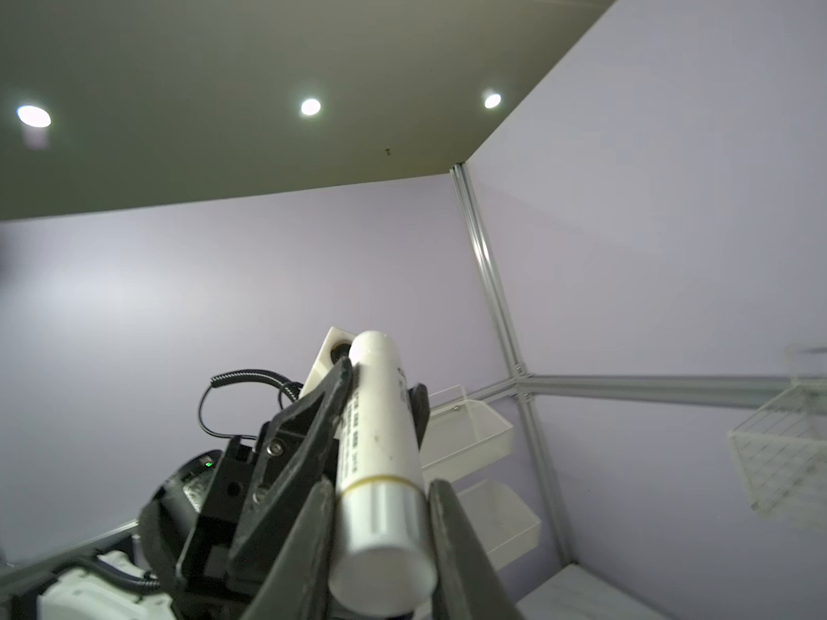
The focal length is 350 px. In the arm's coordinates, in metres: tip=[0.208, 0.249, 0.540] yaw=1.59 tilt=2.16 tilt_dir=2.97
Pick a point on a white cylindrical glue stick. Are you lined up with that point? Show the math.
White cylindrical glue stick: at (382, 567)
Where the gripper would land if lowered straight down: (381, 501)
Gap right in the image ≈ 0.000 m
Gap up in the image ≈ -0.025 m
Image right, in the arm's axes = (cos(yaw), sin(yaw)) = (cos(1.59), sin(1.59)) = (-0.019, 1.000)
Image up, in the arm's axes = (-sin(yaw), cos(yaw)) = (-1.000, -0.019)
Move = gap right × image right + gap up × image up = 0.000 × (-0.019, 1.000) + (-0.025) × (-1.000, -0.019) = (0.025, 0.000) m
Goal = tip + move = (0.208, 0.249) + (0.025, 0.000) = (0.233, 0.249) m
Length of the move = √(0.025² + 0.000²) = 0.025 m
Lined up (within 0.02 m)? 0.025 ≥ 0.02, so no
